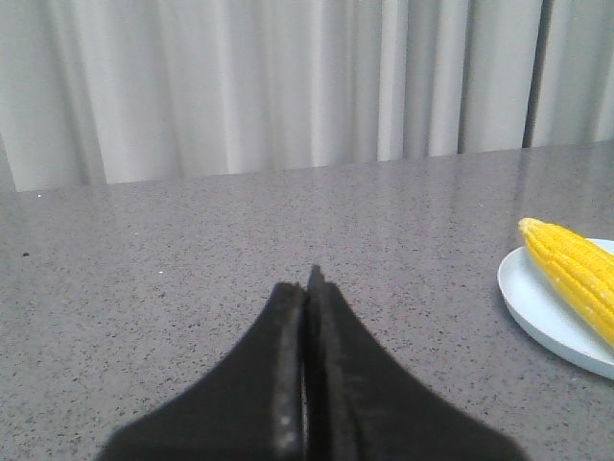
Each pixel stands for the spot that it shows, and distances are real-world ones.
> what is distance between the point at x=135, y=59 and the point at x=285, y=440
Reply in plain English.
In the real scene, the point at x=135, y=59 and the point at x=285, y=440 are separated by 0.68m, point to point.
> From this vantage point, how far off is the point at x=135, y=59? Reply in plain English.
Looking through the camera, the point at x=135, y=59 is about 0.66m away.
> Quick one: depth of the point at x=433, y=156? Reply in plain English.
Relative to the camera, the point at x=433, y=156 sits at a depth of 0.77m.
> Estimate the distance between the camera and the point at x=185, y=84. Reply in plain English.
Along the camera's viewing axis, the point at x=185, y=84 is 0.69m out.
> What's the distance from my viewpoint to the point at x=146, y=188? Reply in plain English.
The camera sees the point at x=146, y=188 at a depth of 0.68m.
> Work out how far the point at x=442, y=25 is from the camera's viewpoint. Reply in plain English.
The distance from the camera to the point at x=442, y=25 comes out to 0.70m.
